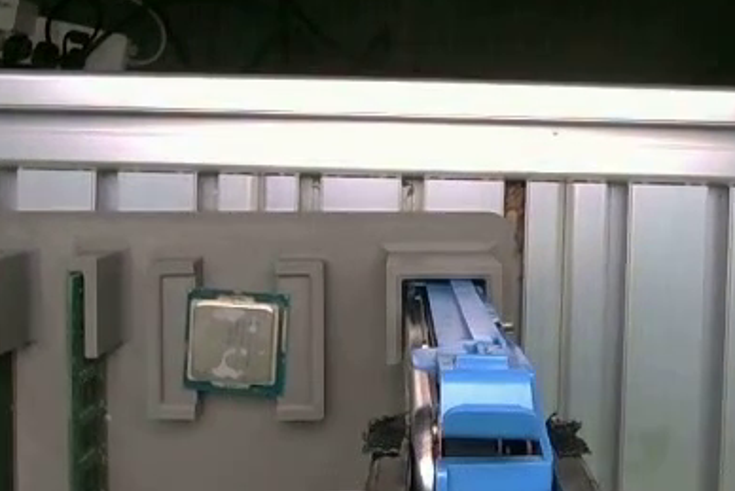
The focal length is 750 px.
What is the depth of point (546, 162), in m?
0.291
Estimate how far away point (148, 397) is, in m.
0.277
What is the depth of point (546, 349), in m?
0.292
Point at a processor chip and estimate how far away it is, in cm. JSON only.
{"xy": [235, 328], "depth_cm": 27.1}
